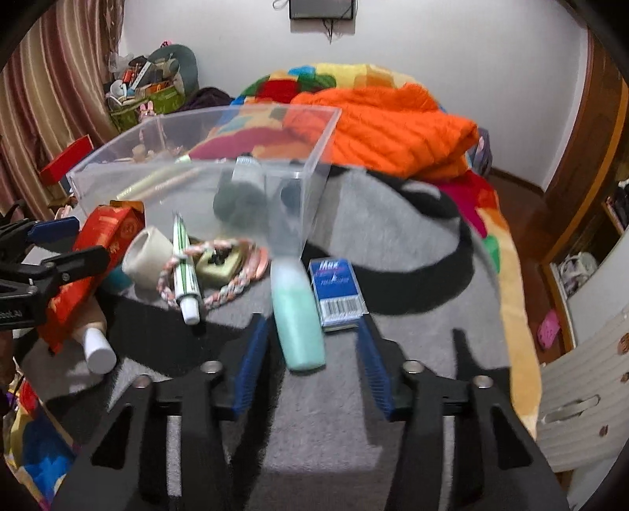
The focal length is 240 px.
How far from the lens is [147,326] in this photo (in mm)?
127

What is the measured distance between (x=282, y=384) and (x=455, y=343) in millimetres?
107

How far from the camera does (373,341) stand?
9.4 centimetres

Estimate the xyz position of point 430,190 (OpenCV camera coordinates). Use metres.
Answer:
(0.144, -0.083, 0.254)

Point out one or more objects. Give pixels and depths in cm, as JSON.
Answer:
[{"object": "grey blanket", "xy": [413, 251], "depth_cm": 17.9}, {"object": "mint bottle", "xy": [297, 318], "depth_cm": 12.7}]

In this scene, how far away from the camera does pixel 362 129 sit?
0.44 m

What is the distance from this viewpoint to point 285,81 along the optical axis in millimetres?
679

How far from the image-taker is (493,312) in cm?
14.2

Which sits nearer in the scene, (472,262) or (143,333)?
(143,333)

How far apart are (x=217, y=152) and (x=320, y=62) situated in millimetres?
1543

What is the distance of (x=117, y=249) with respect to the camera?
137 mm

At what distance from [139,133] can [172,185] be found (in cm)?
19.7

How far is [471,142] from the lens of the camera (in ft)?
1.29

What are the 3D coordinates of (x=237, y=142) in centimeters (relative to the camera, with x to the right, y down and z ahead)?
(-8.7, -14.4, 26.3)

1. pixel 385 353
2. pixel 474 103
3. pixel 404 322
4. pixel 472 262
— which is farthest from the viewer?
pixel 474 103

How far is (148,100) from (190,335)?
182.5cm

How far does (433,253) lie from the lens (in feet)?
0.58

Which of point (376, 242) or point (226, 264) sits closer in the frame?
point (226, 264)
